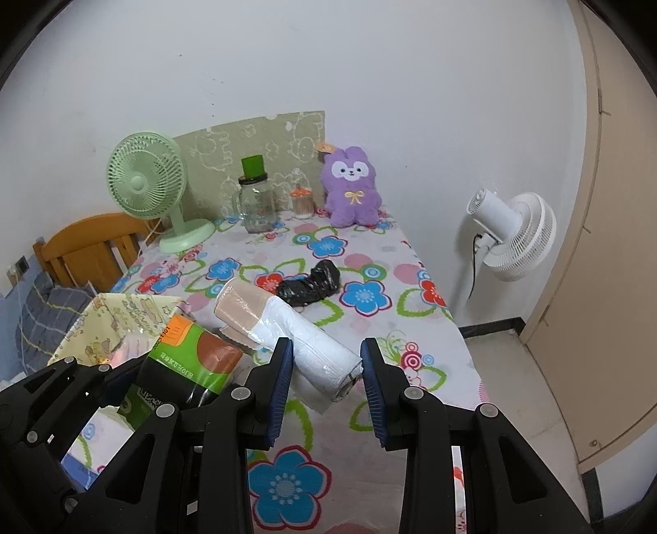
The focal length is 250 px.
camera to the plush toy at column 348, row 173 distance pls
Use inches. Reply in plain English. In this image, the depth of the plush toy at column 348, row 173 is roughly 21.9 inches.
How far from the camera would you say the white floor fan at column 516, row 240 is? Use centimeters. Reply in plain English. The camera sees the white floor fan at column 516, row 240 at a depth of 52.8 centimeters.
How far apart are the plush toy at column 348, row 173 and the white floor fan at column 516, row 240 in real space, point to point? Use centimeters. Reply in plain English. As the crow flies, the plush toy at column 348, row 173 to the white floor fan at column 516, row 240 is 48.0 centimeters.
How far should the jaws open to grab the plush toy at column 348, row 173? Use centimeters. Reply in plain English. To fit around the plush toy at column 348, row 173, the fingers should spread 11.6 centimeters.
